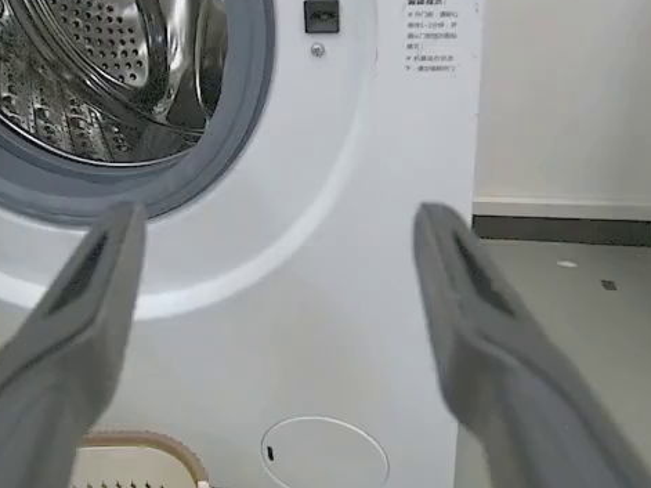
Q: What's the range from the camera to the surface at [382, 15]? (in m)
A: Approximately 0.397 m.
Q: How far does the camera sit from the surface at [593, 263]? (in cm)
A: Approximately 101.2 cm.
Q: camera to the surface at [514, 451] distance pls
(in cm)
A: The depth is 7.7 cm.
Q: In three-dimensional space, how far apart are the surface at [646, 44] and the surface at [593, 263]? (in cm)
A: Roughly 31.3 cm.
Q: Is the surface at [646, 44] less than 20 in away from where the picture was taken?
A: No.
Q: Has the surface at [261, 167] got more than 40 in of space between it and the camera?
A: No.
